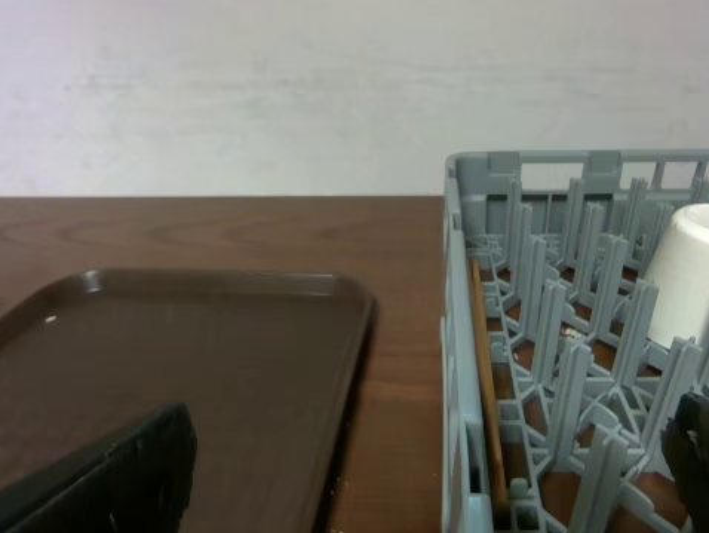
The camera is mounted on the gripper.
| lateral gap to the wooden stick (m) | right 0.044 |
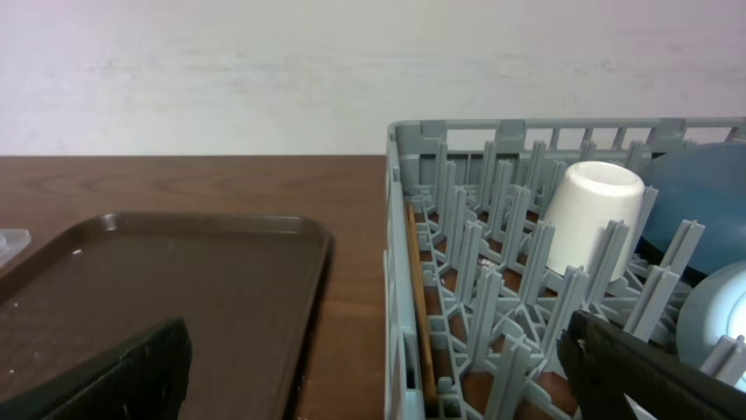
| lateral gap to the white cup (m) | right 0.172 |
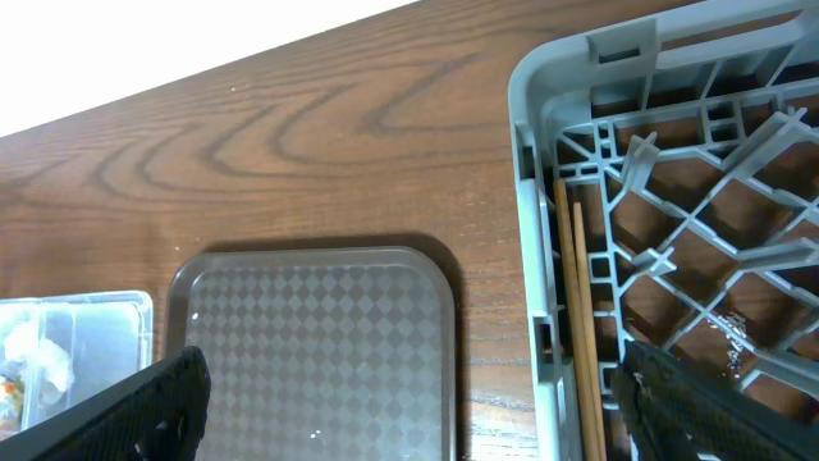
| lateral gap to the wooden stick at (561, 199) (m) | right 0.101 |
